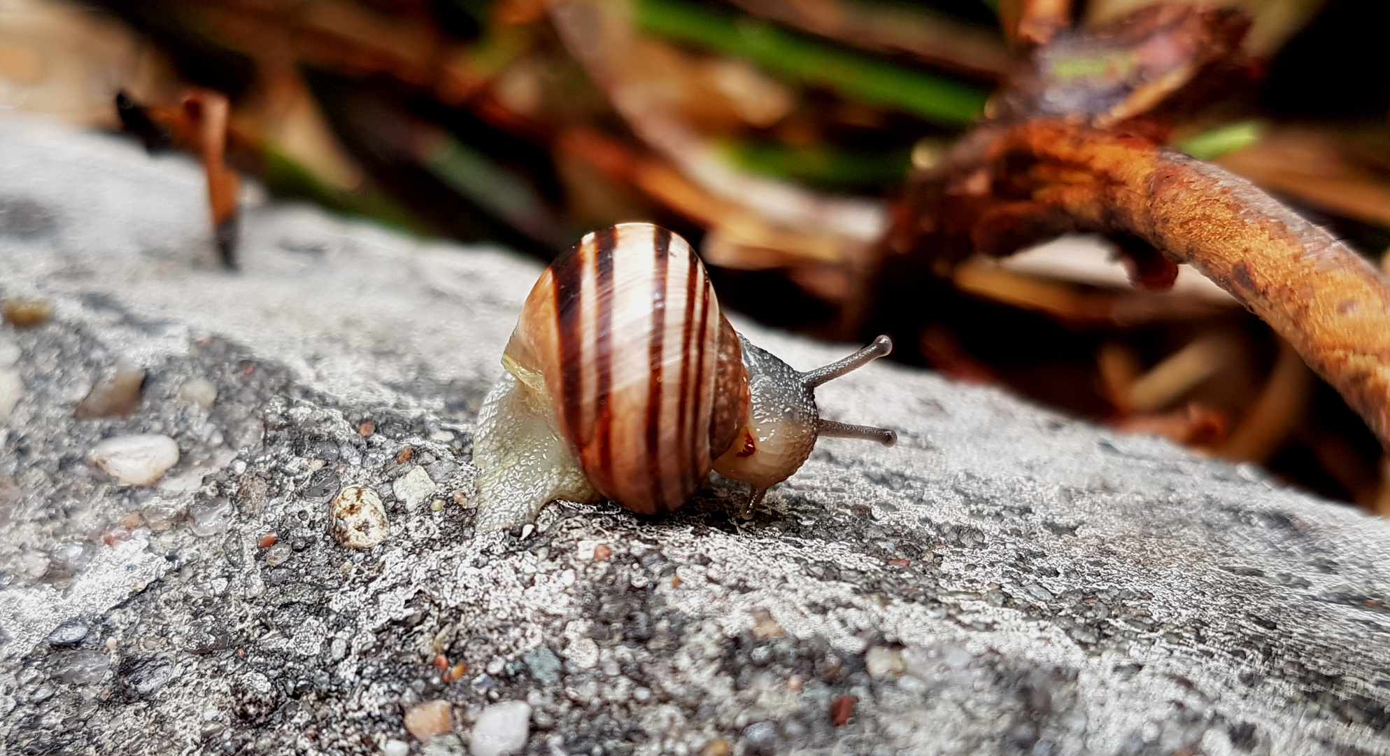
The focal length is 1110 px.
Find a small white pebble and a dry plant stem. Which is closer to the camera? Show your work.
Small white pebble: pixel (135, 458), depth ≈ 7.3 cm
Dry plant stem: pixel (215, 166), depth ≈ 10.0 cm
Depths: 7.3 < 10.0
Closer: small white pebble
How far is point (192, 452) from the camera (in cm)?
7.4
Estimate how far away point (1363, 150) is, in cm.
11.8
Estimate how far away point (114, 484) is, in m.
0.072
